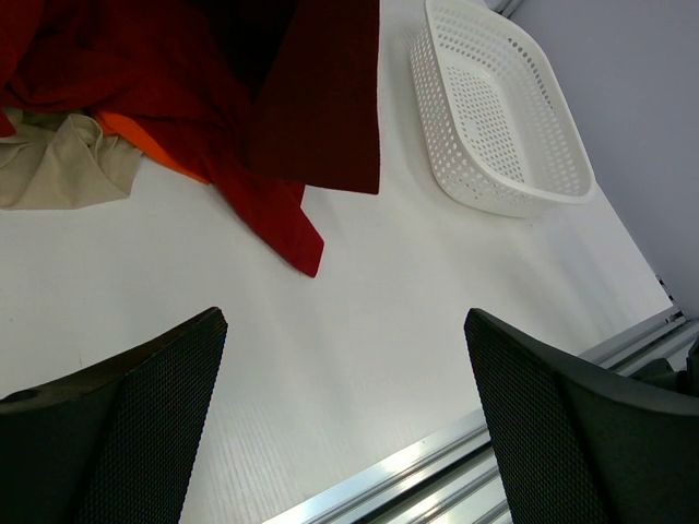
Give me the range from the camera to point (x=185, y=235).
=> 38 cm
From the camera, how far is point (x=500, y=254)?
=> 56 cm
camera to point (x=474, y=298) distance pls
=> 51 cm
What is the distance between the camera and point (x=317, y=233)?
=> 44 cm
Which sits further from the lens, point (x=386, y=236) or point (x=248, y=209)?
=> point (x=386, y=236)
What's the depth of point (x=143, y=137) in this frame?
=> 38 cm
